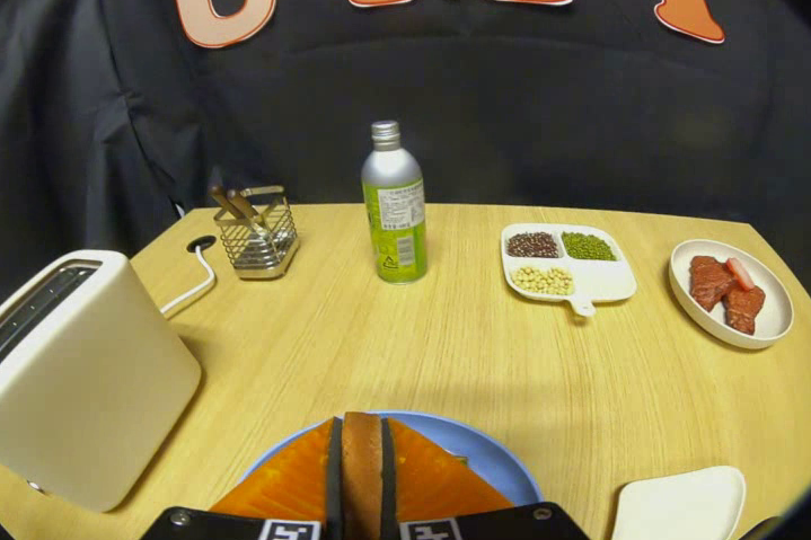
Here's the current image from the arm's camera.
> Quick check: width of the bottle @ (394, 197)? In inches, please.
That'd be about 2.4 in.
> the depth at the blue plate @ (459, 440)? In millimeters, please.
217 mm.
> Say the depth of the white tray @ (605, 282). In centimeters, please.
Roughly 35.2 cm from the viewpoint.
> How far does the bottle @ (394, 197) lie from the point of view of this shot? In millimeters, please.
The camera is 360 mm from the bottle @ (394, 197).
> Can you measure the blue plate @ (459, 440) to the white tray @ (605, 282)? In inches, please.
About 10.8 in apart.
